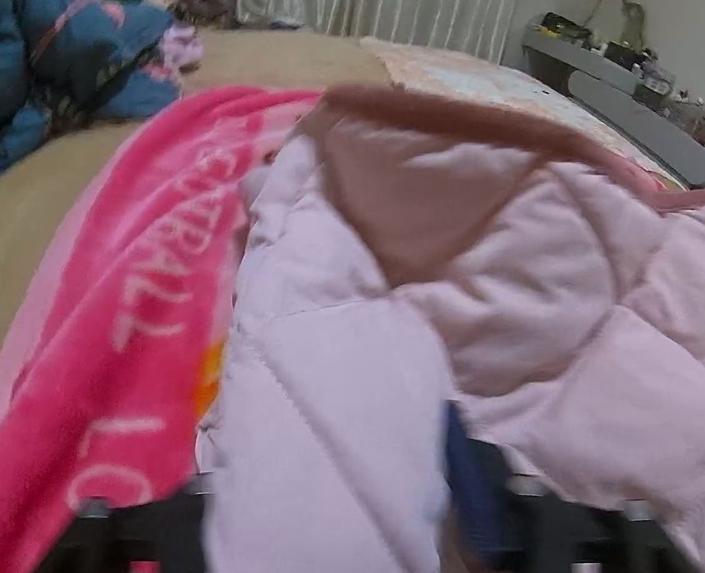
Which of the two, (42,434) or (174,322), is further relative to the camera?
(174,322)

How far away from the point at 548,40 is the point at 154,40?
2581mm

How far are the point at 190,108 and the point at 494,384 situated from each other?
47.8 cm

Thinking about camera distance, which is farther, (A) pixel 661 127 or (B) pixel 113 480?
(A) pixel 661 127

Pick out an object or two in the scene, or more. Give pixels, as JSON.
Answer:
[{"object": "jacket", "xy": [521, 297]}]

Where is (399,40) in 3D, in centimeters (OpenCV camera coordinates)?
(30.8, -169.9, 224.1)

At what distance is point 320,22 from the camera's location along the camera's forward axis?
2.031 metres

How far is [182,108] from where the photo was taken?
1.383 feet

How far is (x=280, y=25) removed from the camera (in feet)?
6.348

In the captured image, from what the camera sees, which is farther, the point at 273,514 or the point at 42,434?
the point at 42,434

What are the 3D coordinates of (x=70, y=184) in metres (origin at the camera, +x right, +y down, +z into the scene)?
(-0.335, -0.130, 0.357)

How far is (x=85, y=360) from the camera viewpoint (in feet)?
0.551

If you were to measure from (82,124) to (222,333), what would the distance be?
1.806 ft

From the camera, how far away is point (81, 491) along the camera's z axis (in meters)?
0.132

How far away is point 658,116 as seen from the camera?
1.252 meters

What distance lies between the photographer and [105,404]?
0.169 m

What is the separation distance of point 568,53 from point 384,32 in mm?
1212

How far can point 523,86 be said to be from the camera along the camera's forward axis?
42.05 inches
